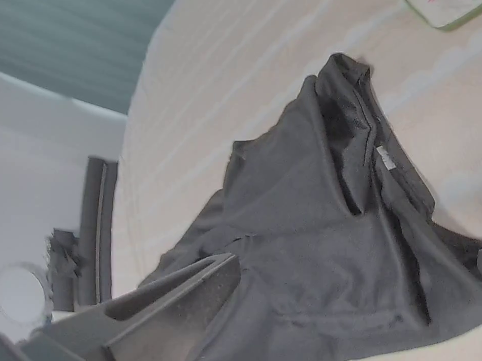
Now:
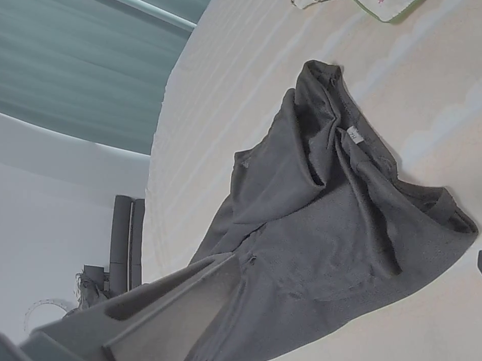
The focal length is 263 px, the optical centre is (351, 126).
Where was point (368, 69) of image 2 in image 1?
[405, 79]
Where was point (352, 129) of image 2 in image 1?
[382, 149]
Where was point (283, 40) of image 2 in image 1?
[291, 18]
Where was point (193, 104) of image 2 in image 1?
[177, 72]
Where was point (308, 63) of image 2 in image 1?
[335, 56]
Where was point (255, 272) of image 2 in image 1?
[246, 285]
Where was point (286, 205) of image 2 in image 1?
[291, 224]
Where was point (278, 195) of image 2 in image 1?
[281, 211]
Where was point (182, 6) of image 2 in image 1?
out of view
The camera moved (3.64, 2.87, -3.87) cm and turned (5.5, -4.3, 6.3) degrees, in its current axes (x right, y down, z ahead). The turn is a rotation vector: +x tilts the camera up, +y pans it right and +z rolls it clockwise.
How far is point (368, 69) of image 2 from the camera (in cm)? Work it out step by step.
In image 1: (405, 79)
Lens distortion: small
Without the rotation = (405, 79) rotated by (-5.5, 4.3, -6.3) degrees = (421, 97)
Parallax in x = 421 - 368 = 53 px
Pixels from centre = 421 - 351 = 70 px
Depth = (focal length * move right - pixels from centre * move ahead) / parallax = (263 * 3.64 - 70 * (-3.87)) / 53 = (957.32 - (-270.9)) / 53 = 1228.22 / 53 = 23.2 cm
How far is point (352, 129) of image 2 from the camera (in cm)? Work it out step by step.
In image 1: (382, 149)
Lens distortion: small
Without the rotation = (382, 149) rotated by (-5.5, 4.3, -6.3) degrees = (407, 170)
Parallax in x = 407 - 352 = 55 px
Pixels from centre = 407 - 351 = 56 px
Depth = (focal length * move right - pixels from centre * move ahead) / parallax = (263 * 3.64 - 56 * (-3.87)) / 55 = (957.32 - (-216.72)) / 55 = 1174.04 / 55 = 21.3 cm
